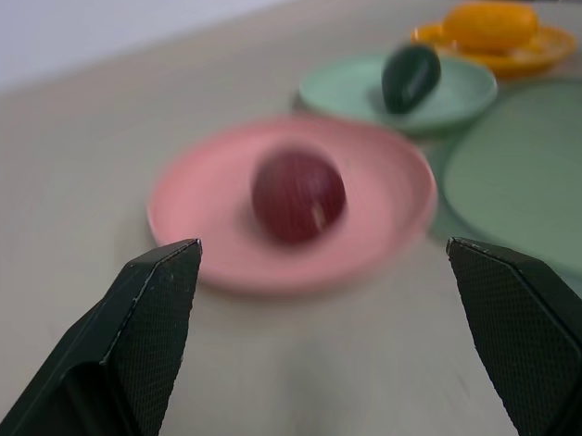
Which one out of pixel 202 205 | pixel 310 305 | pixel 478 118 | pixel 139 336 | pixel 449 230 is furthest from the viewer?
pixel 478 118

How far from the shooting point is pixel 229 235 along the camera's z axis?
238 mm

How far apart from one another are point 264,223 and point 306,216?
0.084ft

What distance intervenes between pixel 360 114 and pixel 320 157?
14.7 cm

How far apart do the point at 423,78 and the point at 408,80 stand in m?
0.014

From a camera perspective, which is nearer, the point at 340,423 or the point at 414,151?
the point at 340,423

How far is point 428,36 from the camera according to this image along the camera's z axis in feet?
1.570

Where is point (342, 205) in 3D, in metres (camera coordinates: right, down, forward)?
(0.031, -0.008, 0.219)

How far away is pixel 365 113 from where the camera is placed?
1.143ft

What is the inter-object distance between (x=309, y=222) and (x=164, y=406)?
140mm

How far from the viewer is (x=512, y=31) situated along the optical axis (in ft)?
1.352

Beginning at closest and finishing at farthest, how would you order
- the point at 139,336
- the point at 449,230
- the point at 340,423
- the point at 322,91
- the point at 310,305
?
the point at 139,336 < the point at 340,423 < the point at 310,305 < the point at 449,230 < the point at 322,91

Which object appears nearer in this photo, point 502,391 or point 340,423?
point 502,391

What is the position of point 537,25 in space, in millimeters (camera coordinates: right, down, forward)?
(285, -223, 414)

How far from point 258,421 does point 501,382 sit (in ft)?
0.357

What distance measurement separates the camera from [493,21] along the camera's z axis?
417 millimetres

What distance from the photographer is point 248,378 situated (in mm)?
167

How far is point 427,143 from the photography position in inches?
12.06

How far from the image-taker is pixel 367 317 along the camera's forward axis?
0.618ft

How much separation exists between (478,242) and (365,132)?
0.716ft

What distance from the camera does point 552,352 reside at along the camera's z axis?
62 millimetres

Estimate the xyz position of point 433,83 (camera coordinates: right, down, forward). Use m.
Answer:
(0.131, -0.124, 0.333)

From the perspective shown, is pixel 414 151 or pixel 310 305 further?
pixel 414 151
